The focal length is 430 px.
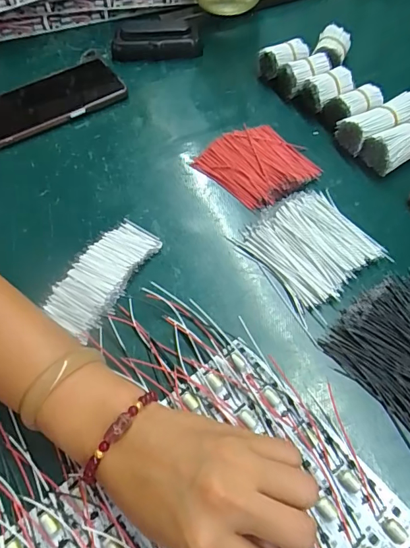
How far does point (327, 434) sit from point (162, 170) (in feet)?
0.916

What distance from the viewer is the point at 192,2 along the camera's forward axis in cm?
53.7

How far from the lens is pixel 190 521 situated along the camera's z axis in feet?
0.667

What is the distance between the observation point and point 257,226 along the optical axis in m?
0.375

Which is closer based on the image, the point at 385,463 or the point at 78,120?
the point at 385,463

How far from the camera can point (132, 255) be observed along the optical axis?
1.181 ft

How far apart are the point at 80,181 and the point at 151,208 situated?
78mm

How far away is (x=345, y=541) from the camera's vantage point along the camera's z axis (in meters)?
0.258

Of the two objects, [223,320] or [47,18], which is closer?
[223,320]

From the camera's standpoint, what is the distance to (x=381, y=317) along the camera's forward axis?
31.7 centimetres

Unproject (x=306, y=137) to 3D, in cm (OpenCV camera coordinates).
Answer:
(10.5, -14.1, 44.3)

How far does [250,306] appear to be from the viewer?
1.126 feet

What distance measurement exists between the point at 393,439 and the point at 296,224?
0.179 metres

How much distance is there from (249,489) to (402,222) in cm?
27.6

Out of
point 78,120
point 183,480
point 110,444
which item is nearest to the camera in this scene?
point 183,480

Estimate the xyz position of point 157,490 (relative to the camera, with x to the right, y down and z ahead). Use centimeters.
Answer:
(-2.4, 11.1, 21.8)

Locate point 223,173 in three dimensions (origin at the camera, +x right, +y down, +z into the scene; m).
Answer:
(0.018, -0.097, 0.410)

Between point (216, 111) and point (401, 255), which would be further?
point (216, 111)

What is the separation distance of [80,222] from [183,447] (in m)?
0.235

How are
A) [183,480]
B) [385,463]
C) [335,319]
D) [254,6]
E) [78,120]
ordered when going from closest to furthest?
[183,480]
[385,463]
[335,319]
[78,120]
[254,6]

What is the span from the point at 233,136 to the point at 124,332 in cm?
22.0

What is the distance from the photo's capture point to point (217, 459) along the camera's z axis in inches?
8.65

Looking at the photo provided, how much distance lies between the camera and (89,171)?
1.380ft
